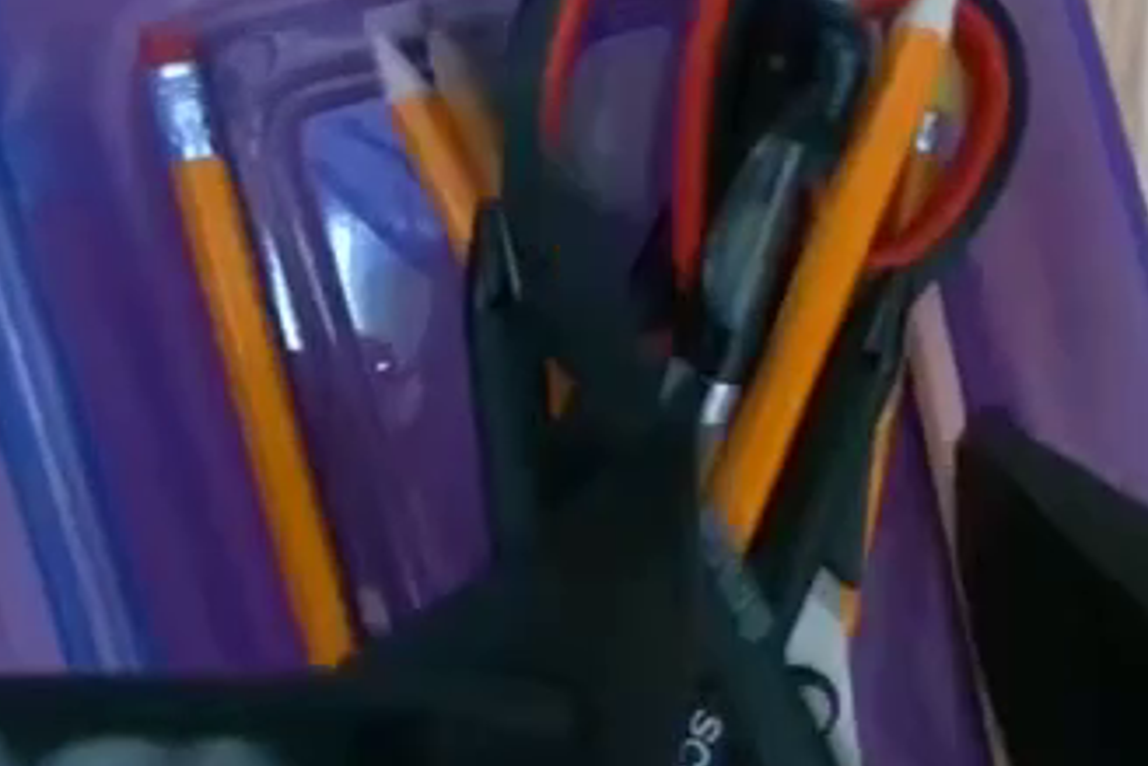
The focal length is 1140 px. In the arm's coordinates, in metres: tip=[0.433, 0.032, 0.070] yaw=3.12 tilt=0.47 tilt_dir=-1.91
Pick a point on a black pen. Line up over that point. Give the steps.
Black pen: pixel (750, 246)
Spot straight below the gripper: (773, 446)
Error right in the image ≈ -0.004 m
Error up in the image ≈ 0.025 m
Image right, in the arm's axes = (cos(yaw), sin(yaw)) = (cos(3.12), sin(3.12)) = (-1.000, 0.022)
Image up, in the arm's axes = (-sin(yaw), cos(yaw)) = (-0.022, -1.000)
Move = error right × image right + error up × image up = -0.004 × (-1.000, 0.022) + 0.025 × (-0.022, -1.000) = (0.003, -0.025) m
Target = tip + move = (0.433, 0.032) + (0.003, -0.025) = (0.436, 0.007) m
Distance to move = √(0.003² + (-0.025)²) = 0.025 m
Lined up already (within 0.02 m)? 0.025 ≥ 0.02, so no
